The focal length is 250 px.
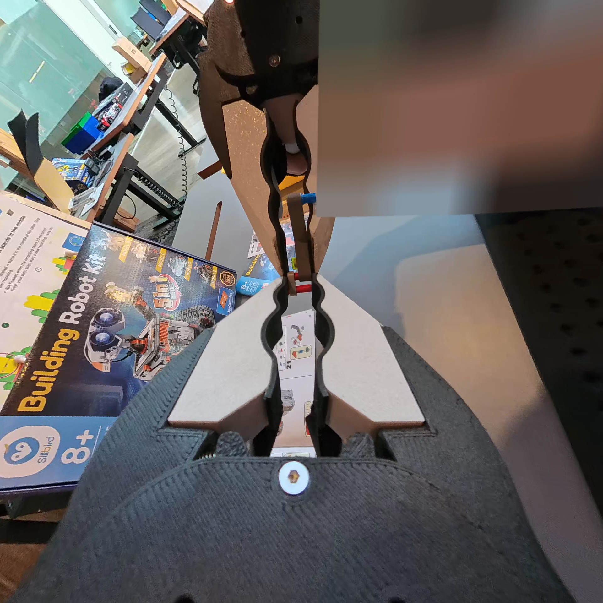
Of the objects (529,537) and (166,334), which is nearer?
(529,537)

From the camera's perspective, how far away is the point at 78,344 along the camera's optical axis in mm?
293

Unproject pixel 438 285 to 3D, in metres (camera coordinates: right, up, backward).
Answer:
(0.169, 0.020, -0.312)

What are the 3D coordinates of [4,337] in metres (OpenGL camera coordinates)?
(-0.366, -0.044, -0.312)

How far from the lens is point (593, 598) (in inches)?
6.82

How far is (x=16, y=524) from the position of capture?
1059 mm

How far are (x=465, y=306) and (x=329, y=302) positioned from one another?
0.25 metres

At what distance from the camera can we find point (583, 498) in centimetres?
19.3

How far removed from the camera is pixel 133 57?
2.22 metres

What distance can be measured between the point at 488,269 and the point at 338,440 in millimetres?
260

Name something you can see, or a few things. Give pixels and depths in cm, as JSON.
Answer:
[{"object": "blue building-kit box", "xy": [97, 326], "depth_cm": 31.1}, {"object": "beam", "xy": [298, 235], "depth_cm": 14.1}]

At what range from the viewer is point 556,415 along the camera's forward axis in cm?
21.8

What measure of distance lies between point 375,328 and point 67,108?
590.5cm

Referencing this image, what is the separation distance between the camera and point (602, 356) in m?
0.20

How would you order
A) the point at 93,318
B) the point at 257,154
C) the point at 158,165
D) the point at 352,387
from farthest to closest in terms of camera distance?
the point at 158,165 → the point at 93,318 → the point at 257,154 → the point at 352,387

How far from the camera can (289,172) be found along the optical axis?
200mm

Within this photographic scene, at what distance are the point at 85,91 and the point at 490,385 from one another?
6372 mm

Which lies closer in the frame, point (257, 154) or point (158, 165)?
point (257, 154)
